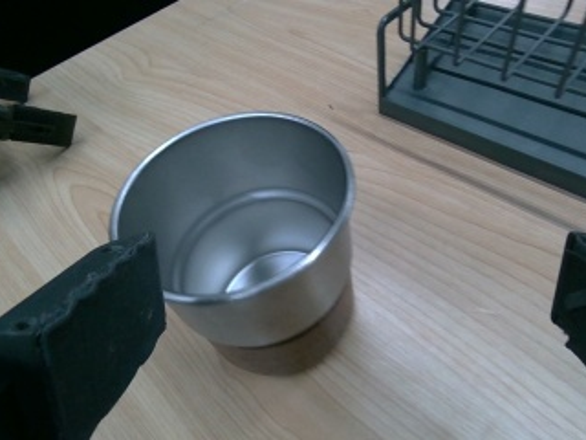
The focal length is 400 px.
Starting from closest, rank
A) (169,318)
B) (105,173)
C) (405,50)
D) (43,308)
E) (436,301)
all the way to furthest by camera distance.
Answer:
(43,308), (436,301), (169,318), (105,173), (405,50)

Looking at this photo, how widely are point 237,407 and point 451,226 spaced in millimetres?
134

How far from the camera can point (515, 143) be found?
0.211 m

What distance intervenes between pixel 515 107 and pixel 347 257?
163 mm

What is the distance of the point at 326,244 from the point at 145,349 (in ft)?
0.166

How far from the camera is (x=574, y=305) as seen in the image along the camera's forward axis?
2.93 inches

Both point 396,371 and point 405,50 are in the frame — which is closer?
point 396,371

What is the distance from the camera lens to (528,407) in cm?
14.5

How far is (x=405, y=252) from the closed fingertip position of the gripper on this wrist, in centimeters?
9.5

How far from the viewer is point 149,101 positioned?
1.077 ft

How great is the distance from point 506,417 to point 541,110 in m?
0.164

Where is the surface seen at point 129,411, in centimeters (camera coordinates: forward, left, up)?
(17.6, 7.0, -8.2)

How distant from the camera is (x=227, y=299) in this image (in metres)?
0.105

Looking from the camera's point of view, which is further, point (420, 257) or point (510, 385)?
point (420, 257)

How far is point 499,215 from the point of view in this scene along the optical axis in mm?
200

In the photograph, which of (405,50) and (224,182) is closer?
(224,182)

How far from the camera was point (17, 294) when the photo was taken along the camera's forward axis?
0.229m

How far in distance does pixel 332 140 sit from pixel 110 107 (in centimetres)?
26.4

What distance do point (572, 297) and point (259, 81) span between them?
0.286 meters

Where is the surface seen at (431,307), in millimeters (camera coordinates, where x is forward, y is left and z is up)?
(178, -63, -40)

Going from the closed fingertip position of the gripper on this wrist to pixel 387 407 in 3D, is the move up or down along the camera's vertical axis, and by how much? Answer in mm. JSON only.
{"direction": "down", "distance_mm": 68}

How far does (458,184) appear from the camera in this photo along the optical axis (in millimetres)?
218

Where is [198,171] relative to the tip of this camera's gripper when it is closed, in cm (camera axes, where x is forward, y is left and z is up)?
(5.1, 5.5, 2.6)

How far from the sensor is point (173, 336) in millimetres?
194

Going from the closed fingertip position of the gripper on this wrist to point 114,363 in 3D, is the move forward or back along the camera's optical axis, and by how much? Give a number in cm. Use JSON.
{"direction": "back", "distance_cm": 3.9}

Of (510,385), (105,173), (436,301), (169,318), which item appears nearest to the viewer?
(510,385)

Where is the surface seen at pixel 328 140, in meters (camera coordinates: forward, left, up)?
(0.138, -0.013, 0.028)
